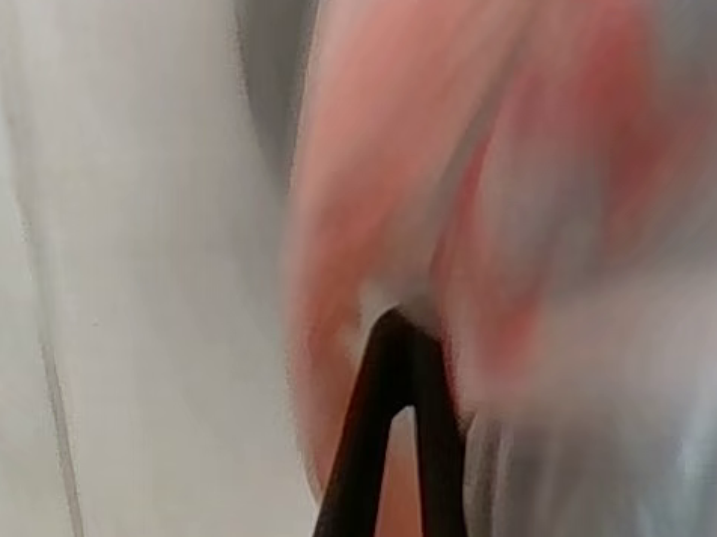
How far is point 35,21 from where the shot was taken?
325 mm

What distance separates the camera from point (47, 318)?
348 mm

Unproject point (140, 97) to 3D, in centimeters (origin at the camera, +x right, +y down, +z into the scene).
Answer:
(-7.2, -5.6, 33.9)

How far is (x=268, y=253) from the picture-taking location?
1.192 feet

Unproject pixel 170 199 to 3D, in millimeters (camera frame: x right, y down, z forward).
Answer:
(-65, -23, 349)

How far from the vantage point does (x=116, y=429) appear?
0.36 metres

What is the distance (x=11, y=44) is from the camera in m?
0.32

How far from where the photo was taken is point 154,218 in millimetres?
349

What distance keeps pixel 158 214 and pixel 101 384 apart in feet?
0.21

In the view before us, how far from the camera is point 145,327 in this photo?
0.36 m

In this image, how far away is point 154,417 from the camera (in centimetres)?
36.7

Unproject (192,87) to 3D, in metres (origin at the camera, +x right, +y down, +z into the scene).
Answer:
(-0.055, -0.060, 0.342)

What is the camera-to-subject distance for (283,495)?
1.283 ft
